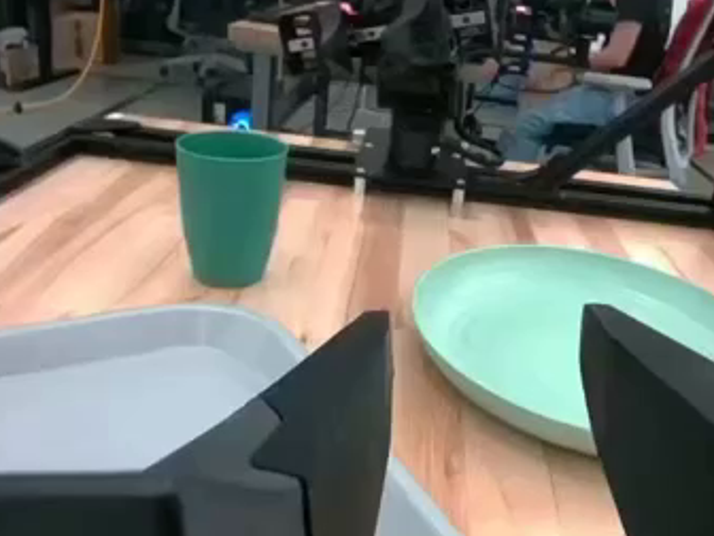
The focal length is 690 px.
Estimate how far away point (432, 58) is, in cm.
56.9
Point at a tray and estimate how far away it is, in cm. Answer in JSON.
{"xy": [81, 394], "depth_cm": 37.0}
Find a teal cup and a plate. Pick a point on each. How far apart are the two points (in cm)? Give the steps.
Teal cup: pixel (217, 235), depth ≈ 48.3 cm
Plate: pixel (502, 298), depth ≈ 52.4 cm
Difference in the image plane ≈ 21.0 cm
Depth difference = 52.4 - 48.3 = 4.1 cm
Total distance = √(difference in the image plane² + depth difference²) = √(21.0² + 4.1²) = 21.4 cm
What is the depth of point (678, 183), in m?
0.916
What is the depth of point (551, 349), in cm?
47.0
